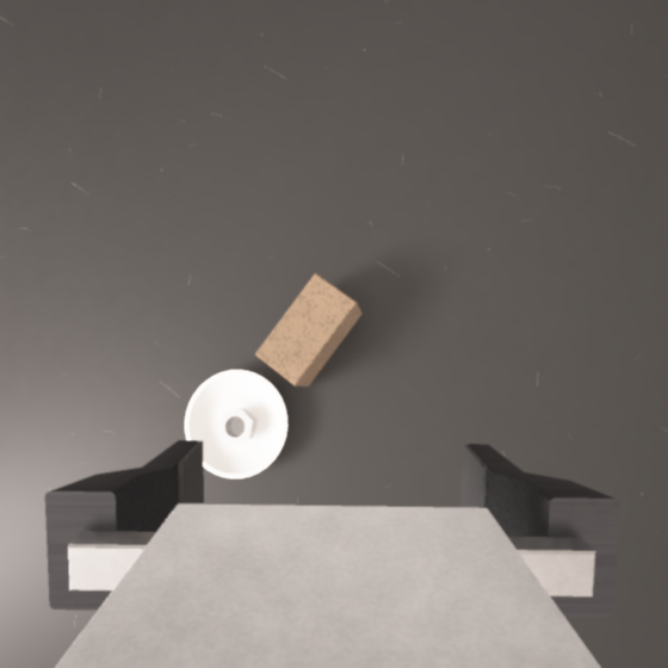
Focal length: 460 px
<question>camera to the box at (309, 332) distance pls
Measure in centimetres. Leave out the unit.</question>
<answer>32.4</answer>
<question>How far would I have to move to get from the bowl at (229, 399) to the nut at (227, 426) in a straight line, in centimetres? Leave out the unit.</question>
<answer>2.3</answer>
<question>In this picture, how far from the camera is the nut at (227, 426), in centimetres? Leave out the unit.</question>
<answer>36.1</answer>
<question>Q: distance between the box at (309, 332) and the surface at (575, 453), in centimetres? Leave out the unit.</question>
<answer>21.4</answer>
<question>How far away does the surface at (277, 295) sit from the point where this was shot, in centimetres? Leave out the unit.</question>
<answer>38.2</answer>
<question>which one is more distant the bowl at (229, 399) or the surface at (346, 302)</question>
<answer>bowl at (229, 399)</answer>
